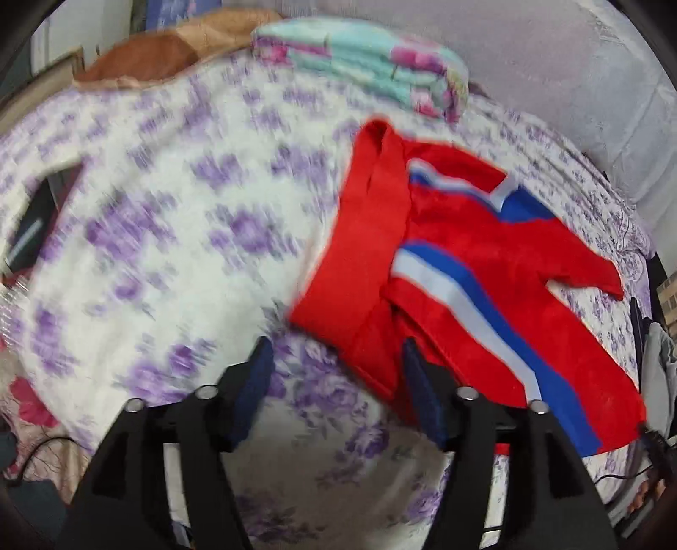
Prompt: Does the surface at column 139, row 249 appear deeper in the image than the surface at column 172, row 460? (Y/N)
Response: Y.

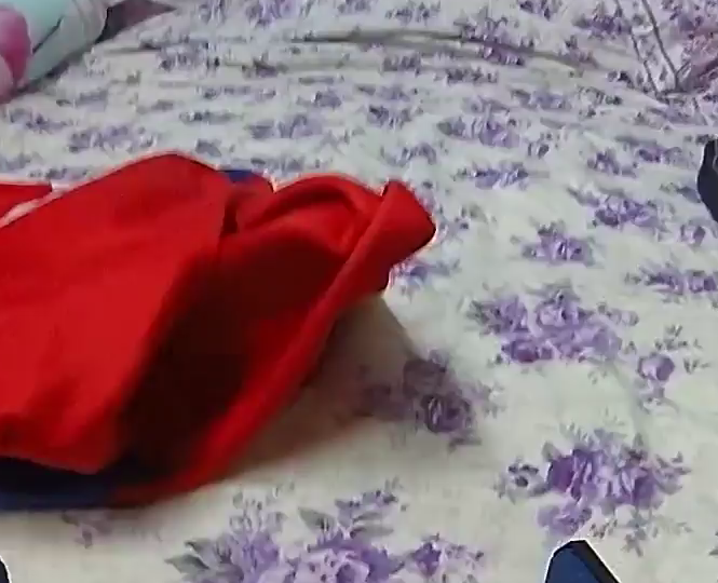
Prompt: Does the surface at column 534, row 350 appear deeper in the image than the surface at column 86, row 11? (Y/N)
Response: N.

